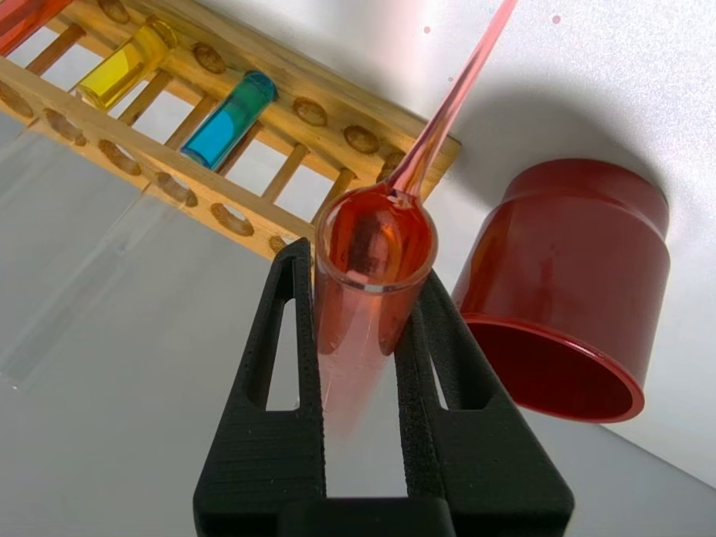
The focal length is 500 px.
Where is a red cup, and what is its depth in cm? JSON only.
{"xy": [558, 290], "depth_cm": 17.7}
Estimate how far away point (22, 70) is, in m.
0.214
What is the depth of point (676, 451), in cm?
40.4
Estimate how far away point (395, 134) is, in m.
0.234
